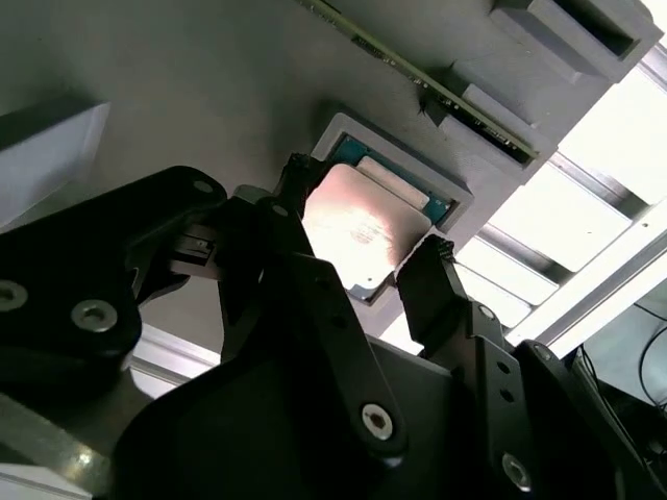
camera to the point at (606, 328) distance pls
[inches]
About 45.0 inches.
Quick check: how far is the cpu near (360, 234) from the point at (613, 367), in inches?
About 55.8 inches.
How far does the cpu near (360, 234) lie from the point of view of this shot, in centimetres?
About 15.0 centimetres.
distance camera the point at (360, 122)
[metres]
About 0.134 metres.
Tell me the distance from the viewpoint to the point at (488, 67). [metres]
About 0.133 metres.
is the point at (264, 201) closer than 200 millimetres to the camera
Yes.
